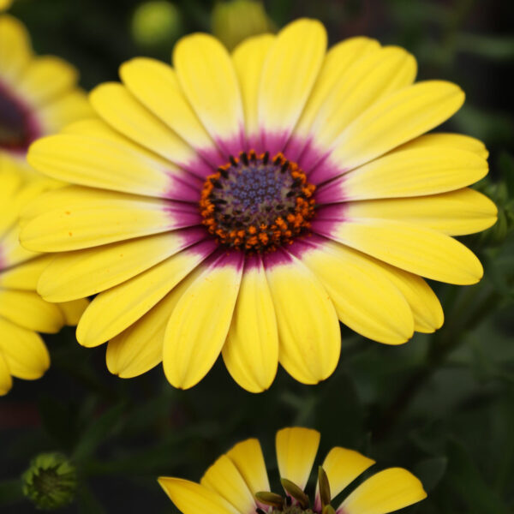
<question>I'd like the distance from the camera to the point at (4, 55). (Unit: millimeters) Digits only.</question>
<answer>197</answer>
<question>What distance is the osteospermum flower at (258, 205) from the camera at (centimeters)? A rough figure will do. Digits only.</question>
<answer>16</answer>
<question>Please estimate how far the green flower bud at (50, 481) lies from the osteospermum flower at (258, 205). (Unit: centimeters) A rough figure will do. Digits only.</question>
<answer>5</answer>
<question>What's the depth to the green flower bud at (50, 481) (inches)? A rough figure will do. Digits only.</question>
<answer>6</answer>
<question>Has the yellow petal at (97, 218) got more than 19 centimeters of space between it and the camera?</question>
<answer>no</answer>
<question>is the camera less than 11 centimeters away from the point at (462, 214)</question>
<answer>no</answer>
